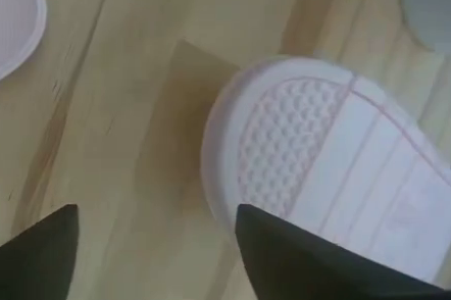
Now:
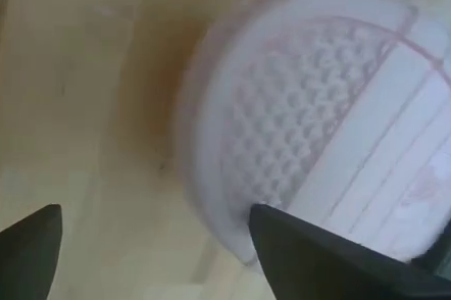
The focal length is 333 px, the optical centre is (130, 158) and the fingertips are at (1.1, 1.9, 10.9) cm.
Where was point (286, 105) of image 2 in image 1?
[280, 134]
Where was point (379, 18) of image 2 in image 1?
[332, 78]
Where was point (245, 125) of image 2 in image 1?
[253, 147]
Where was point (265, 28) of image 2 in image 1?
[260, 83]
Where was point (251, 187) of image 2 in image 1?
[261, 196]
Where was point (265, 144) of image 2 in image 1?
[268, 162]
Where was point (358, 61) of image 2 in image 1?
[325, 104]
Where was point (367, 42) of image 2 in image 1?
[329, 92]
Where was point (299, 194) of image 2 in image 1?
[297, 204]
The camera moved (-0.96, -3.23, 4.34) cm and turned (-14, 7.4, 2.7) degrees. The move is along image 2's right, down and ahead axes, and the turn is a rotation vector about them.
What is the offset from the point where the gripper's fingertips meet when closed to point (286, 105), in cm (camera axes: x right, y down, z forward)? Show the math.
In image 1: (280, 134)
Lens distortion: small
Corrected for the turn = (280, 134) rotated by (14, -7.4, -2.7) degrees = (234, 46)
Disparity in y = 46 − 105 = -59 px
Pixels from centre = 46 − 158 = -112 px
Depth = (focal length × move down − pixels from centre × move ahead) / disparity = (333 × (-3.23) − (-112) × 4.34) / (-59) = (-1075.59 − (-486.08)) / (-59) = -589.51 / (-59) = 10.0 cm
Right of the camera = (x − centre x) × depth / focal length = (286 − 130) × 10.0 / 333 = 4.7 cm
Down from the camera = (y − centre y) × depth / focal length = (105 − 158) × 10.0 / 333 = -1.6 cm
From the fingertips = (right, down, depth) − fingertips = (4.7, -1.6, 10.0) − (1.1, 1.9, 10.9) = (3.6, -3.5, -0.9) cm
Would closing now pinch that exact spot? no
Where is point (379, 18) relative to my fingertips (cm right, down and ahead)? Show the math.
In image 1: (332, 78)
Lens distortion: small
Corrected for the turn = (332, 78) rotated by (14, -7.4, -2.7) degrees = (287, -15)
Disparity in x = 287 − 379 = -92 px
Pixels from centre = 287 − 130 = 157 px
Depth = (focal length × move right − pixels from centre × move ahead) / disparity = (333 × (-0.96) − 157 × 4.34) / (-92) = (-319.68 − 681.38) / (-92) = -1001.06 / (-92) = 10.9 cm
Right of the camera ≈ 8.3 cm
Down from the camera ≈ -4.7 cm
From the fingertips = (right, down, depth) − fingertips = (8.3, -4.7, 10.9) − (1.1, 1.9, 10.9) = (7.2, -6.6, 0.0) cm
Would closing now pinch that exact spot? no
